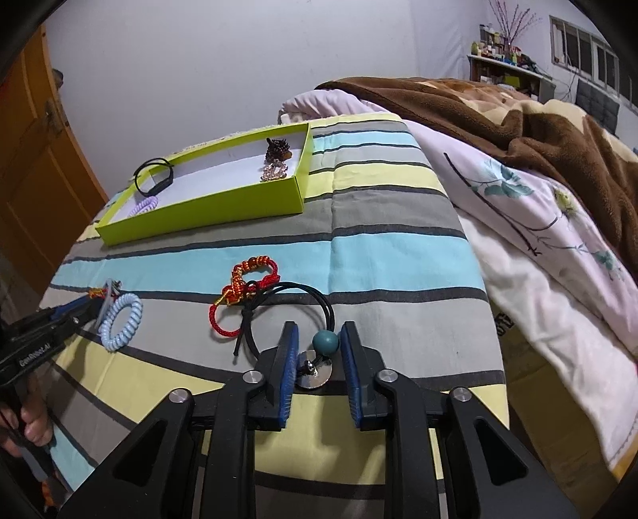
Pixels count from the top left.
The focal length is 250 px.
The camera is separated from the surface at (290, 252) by 17.1 cm.
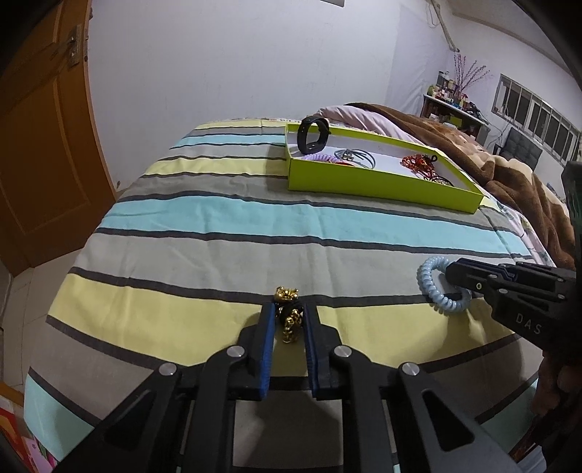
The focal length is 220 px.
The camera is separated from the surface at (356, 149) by 32.6 cm.
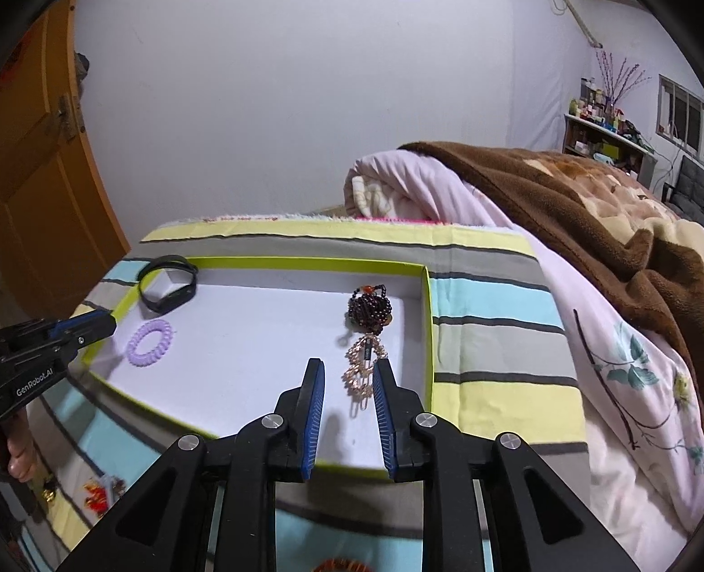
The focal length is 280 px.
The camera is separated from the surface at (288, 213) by 128.2 cm.
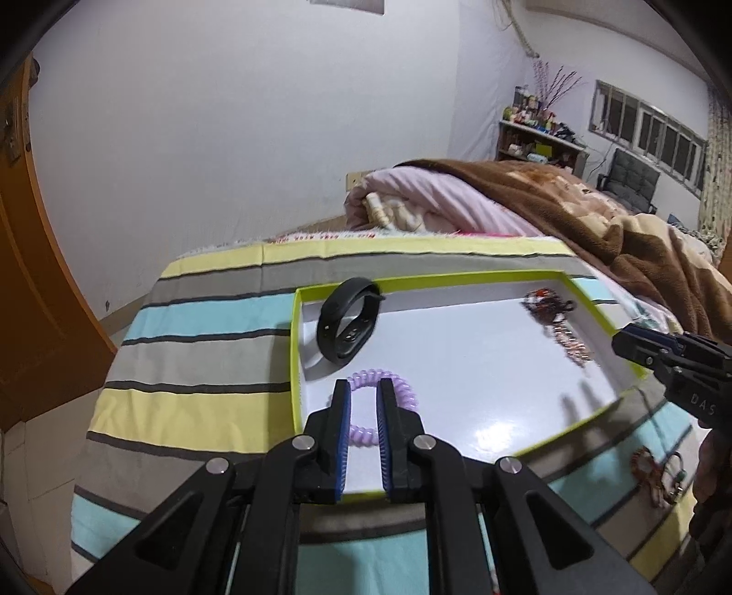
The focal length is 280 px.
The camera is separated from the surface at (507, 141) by 179.3 cm.
